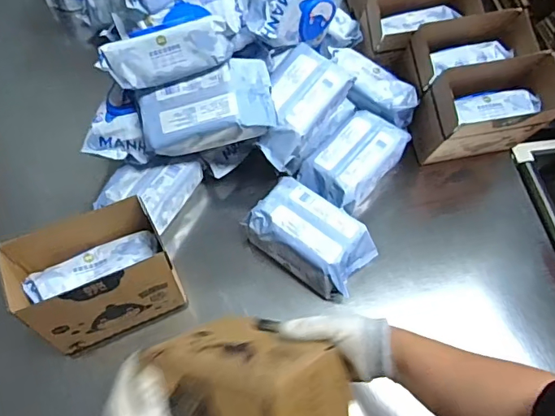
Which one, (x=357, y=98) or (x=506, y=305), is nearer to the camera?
(x=506, y=305)

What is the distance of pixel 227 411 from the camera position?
454 mm

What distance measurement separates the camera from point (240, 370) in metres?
0.491

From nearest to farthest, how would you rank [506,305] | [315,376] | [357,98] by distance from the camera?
[315,376] < [506,305] < [357,98]

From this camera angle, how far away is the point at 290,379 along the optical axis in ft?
1.521

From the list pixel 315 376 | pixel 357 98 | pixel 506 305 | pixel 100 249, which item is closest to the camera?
pixel 315 376

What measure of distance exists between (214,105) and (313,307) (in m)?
0.342

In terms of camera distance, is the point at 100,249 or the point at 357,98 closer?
the point at 100,249

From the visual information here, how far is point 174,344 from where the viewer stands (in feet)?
1.823

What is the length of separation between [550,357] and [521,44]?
51.4 centimetres

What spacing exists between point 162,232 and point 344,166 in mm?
313

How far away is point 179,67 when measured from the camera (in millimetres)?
665

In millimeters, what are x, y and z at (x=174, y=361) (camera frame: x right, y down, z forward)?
(-115, 171, 523)

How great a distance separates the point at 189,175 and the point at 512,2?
79.2 centimetres

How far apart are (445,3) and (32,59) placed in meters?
0.800

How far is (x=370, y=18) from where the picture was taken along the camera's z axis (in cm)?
83.5

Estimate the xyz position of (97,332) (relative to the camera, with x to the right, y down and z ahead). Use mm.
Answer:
(-251, 175, 659)

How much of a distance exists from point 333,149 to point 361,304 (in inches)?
10.00

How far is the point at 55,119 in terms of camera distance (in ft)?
2.876

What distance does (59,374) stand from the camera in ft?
2.230

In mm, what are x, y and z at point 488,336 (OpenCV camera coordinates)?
(313, 191, 698)

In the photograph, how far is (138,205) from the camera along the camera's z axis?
2.134ft

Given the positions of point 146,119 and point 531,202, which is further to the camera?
point 531,202
